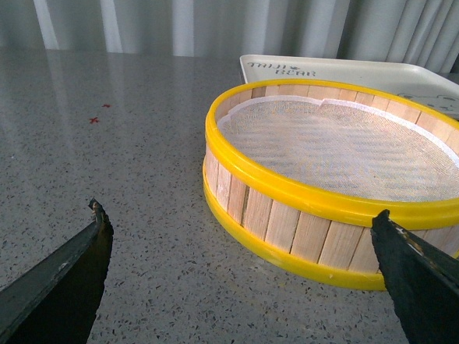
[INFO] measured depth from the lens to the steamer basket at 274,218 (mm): 198
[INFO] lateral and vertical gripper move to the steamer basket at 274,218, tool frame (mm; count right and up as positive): 31, -61
